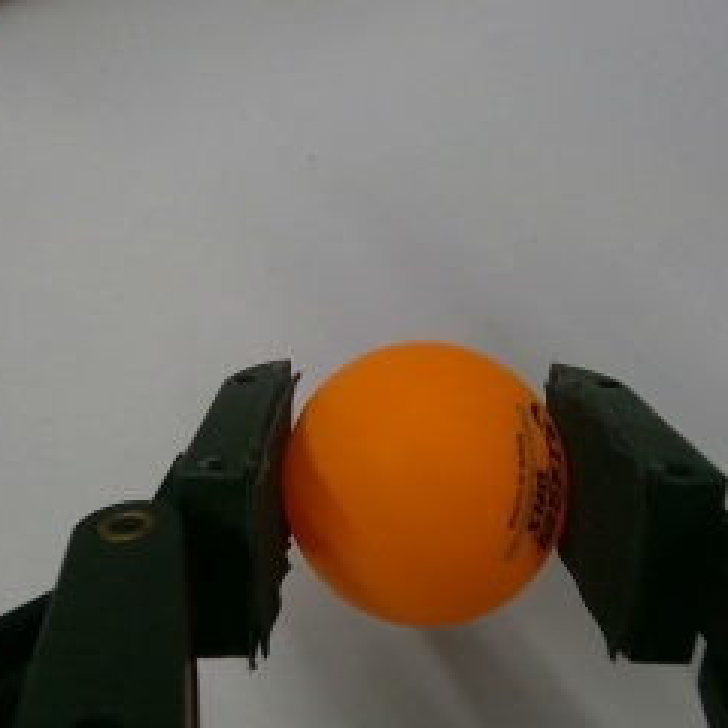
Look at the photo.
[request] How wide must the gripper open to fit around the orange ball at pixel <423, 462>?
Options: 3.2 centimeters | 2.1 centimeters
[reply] 3.2 centimeters
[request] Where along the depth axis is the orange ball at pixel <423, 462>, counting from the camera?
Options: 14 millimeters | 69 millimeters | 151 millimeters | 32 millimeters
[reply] 69 millimeters
